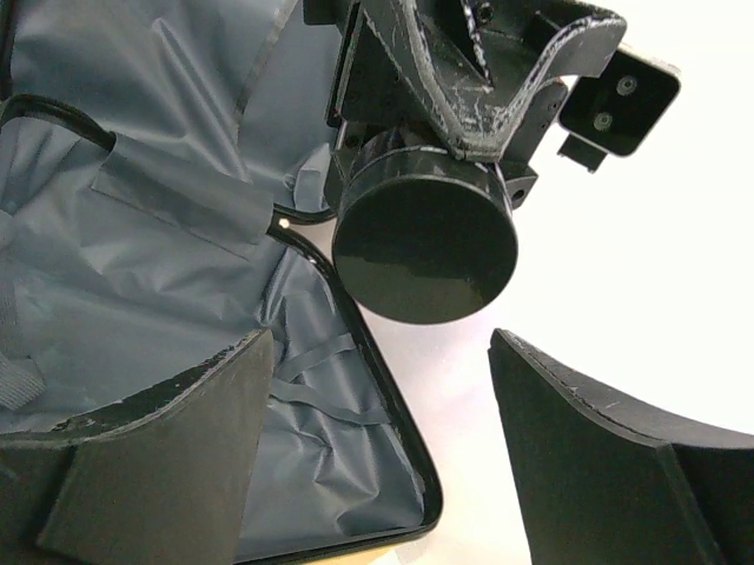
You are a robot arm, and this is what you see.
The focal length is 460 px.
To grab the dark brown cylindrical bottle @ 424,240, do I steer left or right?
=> right
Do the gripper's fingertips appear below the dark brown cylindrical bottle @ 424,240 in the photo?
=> yes
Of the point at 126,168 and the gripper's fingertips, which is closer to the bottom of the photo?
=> the gripper's fingertips
